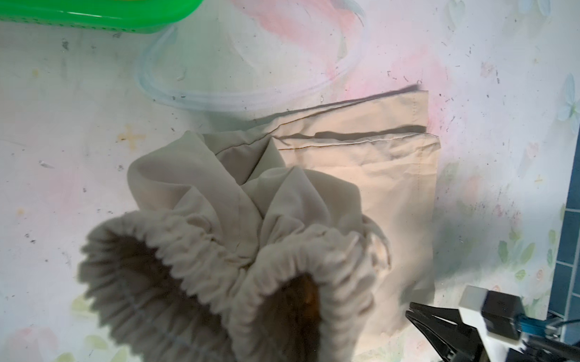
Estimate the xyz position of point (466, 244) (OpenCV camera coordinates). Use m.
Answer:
(0.337, 0.115, 0.445)

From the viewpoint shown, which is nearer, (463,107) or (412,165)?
(412,165)

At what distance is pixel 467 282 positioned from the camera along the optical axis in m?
0.46

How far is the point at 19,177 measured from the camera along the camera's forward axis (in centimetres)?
21.2

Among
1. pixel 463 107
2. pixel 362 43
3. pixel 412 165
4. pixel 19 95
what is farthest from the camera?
pixel 463 107

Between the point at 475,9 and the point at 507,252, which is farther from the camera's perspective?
the point at 507,252

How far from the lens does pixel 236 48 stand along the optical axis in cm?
27.4

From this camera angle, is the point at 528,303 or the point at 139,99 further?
the point at 528,303

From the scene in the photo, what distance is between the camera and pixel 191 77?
25.9 cm

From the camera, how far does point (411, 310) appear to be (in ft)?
1.09

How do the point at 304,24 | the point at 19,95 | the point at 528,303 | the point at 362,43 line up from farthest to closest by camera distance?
the point at 528,303
the point at 362,43
the point at 304,24
the point at 19,95

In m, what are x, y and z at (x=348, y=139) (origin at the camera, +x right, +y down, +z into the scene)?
(0.080, -0.051, 0.333)

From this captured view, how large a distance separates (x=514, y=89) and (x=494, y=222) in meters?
0.23

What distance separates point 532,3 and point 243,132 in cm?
56.6

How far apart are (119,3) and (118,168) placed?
0.461 feet

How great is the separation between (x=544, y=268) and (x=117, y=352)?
2.848 ft

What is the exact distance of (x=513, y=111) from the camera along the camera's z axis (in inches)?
18.20

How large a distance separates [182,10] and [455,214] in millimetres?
481

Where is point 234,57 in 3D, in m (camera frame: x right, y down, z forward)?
(-0.060, -0.124, 0.274)

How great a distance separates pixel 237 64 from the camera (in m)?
0.28

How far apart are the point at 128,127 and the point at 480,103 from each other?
528 millimetres

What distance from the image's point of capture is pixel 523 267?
20.76 inches

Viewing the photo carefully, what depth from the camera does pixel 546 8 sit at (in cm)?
47.0
